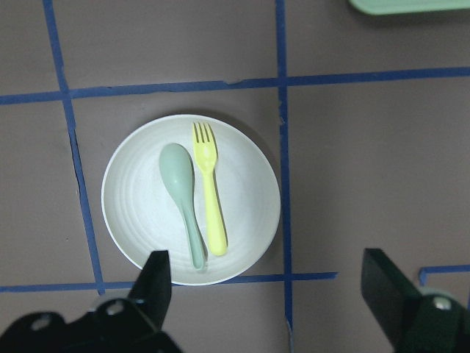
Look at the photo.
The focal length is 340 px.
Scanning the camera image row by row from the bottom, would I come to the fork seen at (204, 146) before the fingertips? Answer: Nope.
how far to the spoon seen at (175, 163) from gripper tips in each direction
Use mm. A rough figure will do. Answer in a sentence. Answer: The TCP reaches the spoon seen at (175, 163) after a tool-frame translation of 92 mm to the left, 4 mm up and 235 mm forward.
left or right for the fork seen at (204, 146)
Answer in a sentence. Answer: Horizontally, the fork seen at (204, 146) is offset from the gripper to the left.
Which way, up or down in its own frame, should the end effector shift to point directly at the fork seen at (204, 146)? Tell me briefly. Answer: Shift up.
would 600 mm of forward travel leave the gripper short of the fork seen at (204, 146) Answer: Nope
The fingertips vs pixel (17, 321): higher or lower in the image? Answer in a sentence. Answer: In the image, the fingertips appear higher than pixel (17, 321).
